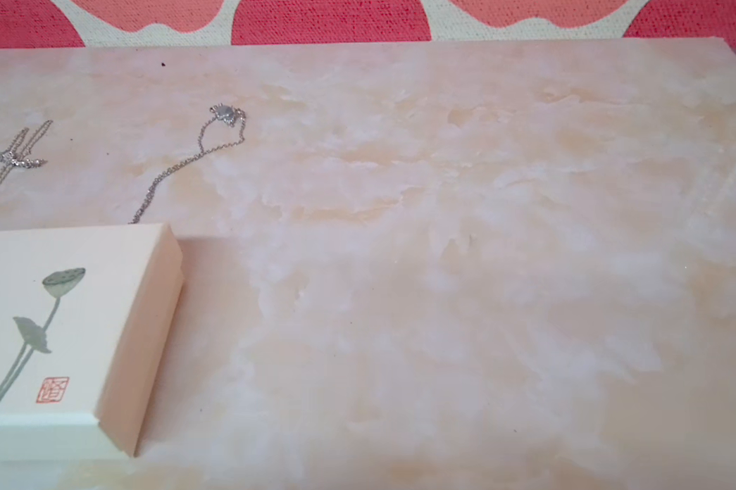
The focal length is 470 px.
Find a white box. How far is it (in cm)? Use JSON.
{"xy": [15, 345], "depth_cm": 16.8}
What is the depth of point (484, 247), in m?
0.23
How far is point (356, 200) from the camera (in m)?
0.26
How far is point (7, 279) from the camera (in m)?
0.19
